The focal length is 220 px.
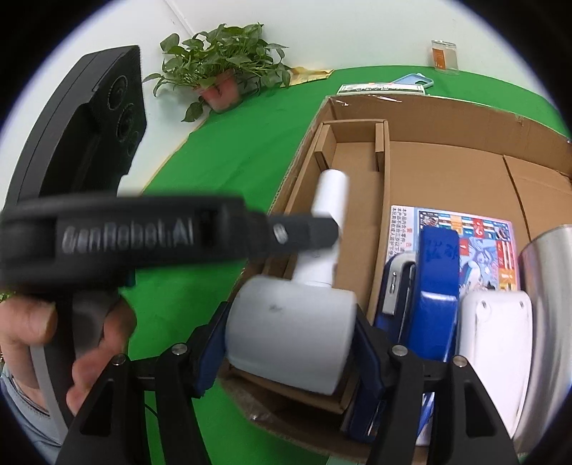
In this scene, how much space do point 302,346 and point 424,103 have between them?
0.289 m

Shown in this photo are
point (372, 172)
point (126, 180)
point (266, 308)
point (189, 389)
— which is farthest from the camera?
point (126, 180)

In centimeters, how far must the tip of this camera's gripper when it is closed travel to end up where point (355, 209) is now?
9.9

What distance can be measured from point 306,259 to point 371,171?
4.80 inches

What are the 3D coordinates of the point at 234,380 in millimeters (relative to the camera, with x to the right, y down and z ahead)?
(-33, 82, 114)

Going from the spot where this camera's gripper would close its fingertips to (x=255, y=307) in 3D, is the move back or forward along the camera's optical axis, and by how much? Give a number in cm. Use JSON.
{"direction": "back", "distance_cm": 3.0}

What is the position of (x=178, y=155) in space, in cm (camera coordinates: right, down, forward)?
(-33.3, -28.1, 57.0)

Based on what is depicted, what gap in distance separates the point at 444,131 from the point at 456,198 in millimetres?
106

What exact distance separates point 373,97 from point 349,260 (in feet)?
0.699

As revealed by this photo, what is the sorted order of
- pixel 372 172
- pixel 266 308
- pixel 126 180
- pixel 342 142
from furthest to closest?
pixel 126 180 → pixel 342 142 → pixel 372 172 → pixel 266 308

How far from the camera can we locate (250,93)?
2.113 ft

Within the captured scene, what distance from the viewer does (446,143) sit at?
0.701ft

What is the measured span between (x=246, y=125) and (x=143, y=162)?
366 millimetres

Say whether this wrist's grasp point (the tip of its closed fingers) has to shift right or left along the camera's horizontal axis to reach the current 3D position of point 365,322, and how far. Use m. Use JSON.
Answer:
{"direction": "right", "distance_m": 0.037}

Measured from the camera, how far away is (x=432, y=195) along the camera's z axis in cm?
19.1

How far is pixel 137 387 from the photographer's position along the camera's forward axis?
5.9 centimetres

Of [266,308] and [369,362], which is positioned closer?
[369,362]

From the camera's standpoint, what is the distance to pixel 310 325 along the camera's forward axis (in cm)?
9.1

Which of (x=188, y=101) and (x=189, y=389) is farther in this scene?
(x=188, y=101)

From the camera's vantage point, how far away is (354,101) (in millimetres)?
227

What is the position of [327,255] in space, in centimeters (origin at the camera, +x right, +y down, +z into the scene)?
(2.3, 0.5, 12.5)

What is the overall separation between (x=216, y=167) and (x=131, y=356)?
0.381 meters

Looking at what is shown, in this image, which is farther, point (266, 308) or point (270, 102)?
point (270, 102)

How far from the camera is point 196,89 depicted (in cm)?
53.9

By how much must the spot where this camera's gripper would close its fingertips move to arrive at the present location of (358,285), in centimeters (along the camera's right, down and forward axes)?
(4.8, -1.0, 1.7)

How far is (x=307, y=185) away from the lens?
0.188 metres

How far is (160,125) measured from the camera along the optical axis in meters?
0.556
